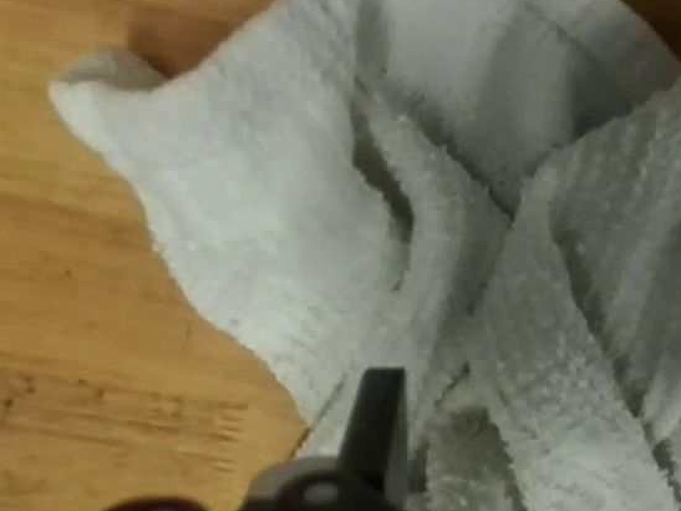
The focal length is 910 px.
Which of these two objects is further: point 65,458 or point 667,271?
point 65,458

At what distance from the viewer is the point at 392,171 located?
19.3 centimetres

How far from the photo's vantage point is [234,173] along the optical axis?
19.2cm

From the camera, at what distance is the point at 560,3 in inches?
7.15

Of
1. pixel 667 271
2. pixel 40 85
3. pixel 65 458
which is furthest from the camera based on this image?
pixel 65 458

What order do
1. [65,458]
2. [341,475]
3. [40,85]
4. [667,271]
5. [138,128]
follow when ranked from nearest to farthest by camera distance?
[341,475]
[667,271]
[138,128]
[40,85]
[65,458]

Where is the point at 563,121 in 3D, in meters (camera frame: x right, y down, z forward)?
(0.047, -0.028, 0.187)

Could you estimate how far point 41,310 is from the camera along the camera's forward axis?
0.781 ft

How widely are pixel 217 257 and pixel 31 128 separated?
53 mm

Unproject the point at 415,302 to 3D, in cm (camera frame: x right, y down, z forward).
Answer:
(1.6, 1.0, 19.2)

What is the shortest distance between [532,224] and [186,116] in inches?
2.79

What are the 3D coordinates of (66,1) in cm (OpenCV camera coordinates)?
(-5.7, -5.3, 20.5)

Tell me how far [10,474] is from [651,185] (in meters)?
0.188

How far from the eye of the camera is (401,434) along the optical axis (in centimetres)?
14.2

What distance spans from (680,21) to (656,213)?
1.84 inches

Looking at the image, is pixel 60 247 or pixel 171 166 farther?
pixel 60 247

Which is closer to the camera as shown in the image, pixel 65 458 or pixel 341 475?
pixel 341 475

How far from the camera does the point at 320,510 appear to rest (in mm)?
112

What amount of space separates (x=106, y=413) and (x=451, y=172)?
0.386 ft

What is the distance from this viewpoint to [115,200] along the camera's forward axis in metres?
0.223

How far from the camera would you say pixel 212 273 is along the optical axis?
207 mm

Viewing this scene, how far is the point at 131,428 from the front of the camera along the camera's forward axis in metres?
0.249

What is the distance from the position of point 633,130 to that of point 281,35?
70mm
